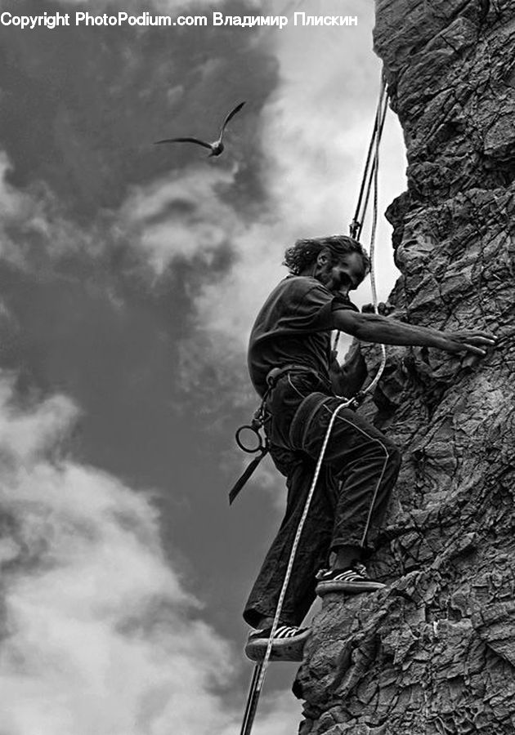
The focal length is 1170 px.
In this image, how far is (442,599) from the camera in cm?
650

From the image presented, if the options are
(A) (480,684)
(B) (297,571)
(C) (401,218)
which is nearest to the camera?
(A) (480,684)

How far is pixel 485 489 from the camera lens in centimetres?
680

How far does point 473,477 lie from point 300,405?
129 cm

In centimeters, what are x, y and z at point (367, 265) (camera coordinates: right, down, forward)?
(78, -72, 834)

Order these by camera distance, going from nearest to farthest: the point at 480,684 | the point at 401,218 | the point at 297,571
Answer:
the point at 480,684, the point at 297,571, the point at 401,218

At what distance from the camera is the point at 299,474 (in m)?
7.86

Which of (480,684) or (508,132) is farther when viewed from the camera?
(508,132)

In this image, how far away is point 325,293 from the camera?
7773 mm

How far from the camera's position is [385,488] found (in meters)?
7.21

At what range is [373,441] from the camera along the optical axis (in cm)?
733

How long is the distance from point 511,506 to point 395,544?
2.60ft

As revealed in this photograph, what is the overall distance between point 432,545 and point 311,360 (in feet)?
5.48

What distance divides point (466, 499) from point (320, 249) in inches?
90.2

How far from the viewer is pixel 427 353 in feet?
25.2

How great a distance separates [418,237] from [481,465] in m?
2.05

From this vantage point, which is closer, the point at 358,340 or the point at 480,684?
the point at 480,684

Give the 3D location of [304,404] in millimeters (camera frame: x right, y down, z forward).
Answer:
(305, 241, 7609)

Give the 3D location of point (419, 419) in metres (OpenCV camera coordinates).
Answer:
(1.05, 0.34, 7.60)

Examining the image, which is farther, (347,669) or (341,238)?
(341,238)

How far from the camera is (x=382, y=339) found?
24.2 feet

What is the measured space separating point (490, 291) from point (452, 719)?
2.81 m

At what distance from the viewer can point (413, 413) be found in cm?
769
